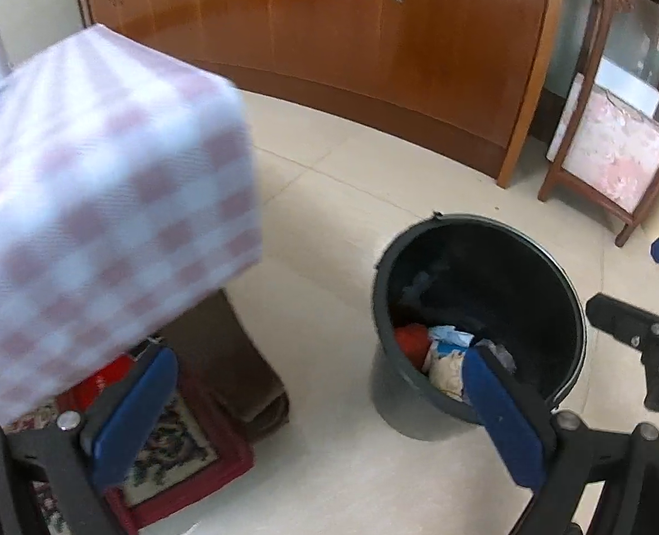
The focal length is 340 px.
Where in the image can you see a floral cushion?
(614, 144)

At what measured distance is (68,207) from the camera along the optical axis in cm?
9.1

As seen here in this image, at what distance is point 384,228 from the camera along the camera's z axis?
2.289 feet

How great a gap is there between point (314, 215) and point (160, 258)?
0.60 m

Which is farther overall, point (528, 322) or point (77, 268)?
point (528, 322)

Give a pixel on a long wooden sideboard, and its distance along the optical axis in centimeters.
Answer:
(353, 9), 68.0 centimeters

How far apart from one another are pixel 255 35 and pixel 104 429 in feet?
3.84

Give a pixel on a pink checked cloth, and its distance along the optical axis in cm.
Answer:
(63, 216), 9.0 cm

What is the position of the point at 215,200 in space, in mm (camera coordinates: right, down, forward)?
(-46, -27, 130)

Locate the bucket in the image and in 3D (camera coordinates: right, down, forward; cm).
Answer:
[519,260], at (23.5, -0.6, 37.4)

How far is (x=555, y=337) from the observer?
32.8 centimetres

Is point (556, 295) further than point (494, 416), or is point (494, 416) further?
point (556, 295)

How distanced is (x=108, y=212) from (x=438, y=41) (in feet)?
2.65

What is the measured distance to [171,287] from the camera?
0.15 metres

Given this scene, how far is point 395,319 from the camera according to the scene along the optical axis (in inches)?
18.06

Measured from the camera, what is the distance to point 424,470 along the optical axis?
41.7 centimetres

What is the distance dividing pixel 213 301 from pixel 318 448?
0.994ft

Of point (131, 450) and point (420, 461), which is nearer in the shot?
point (131, 450)

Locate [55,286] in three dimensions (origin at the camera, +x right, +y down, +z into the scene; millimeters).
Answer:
(-102, 9, 97)

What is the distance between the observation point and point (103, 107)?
4.83 inches

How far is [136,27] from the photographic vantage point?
117.1 centimetres
